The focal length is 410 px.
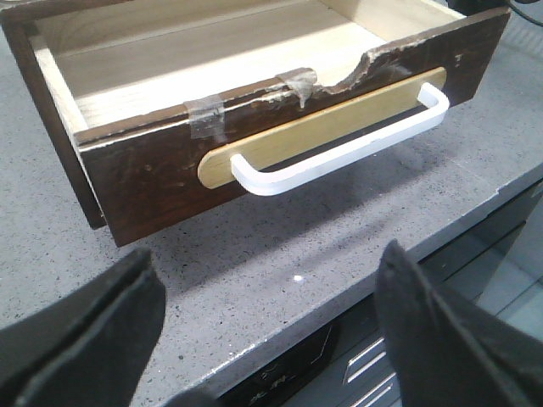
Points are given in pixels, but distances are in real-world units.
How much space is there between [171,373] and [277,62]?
0.28 m

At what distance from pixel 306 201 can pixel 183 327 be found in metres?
0.17

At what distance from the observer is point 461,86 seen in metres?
0.33

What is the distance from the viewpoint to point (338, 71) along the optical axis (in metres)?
0.38

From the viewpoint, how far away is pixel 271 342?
33.0 cm

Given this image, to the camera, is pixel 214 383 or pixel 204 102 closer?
pixel 204 102

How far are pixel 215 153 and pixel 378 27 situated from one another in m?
0.27

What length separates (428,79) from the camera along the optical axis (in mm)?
300

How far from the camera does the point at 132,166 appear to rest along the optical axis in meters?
0.22

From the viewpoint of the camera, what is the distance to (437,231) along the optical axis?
40.3cm

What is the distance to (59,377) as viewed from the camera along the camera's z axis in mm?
68

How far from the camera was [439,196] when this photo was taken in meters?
0.44

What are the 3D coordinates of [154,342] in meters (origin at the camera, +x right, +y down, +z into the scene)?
(-0.029, 0.039, 0.104)

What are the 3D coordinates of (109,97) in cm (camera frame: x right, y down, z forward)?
(-13.3, -7.1, 34.0)

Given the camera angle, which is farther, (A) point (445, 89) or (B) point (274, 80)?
(A) point (445, 89)

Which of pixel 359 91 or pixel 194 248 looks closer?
pixel 359 91

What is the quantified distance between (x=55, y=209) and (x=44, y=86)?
16.2cm

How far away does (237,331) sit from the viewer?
0.33 m

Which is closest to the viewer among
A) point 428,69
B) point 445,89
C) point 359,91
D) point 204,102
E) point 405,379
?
point 405,379

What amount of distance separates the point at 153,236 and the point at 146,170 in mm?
188

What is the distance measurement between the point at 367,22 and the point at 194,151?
0.28 m

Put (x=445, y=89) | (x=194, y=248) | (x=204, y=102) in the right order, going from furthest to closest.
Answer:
(x=194, y=248) > (x=445, y=89) > (x=204, y=102)

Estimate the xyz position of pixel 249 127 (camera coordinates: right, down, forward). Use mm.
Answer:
(-13, -33, 240)
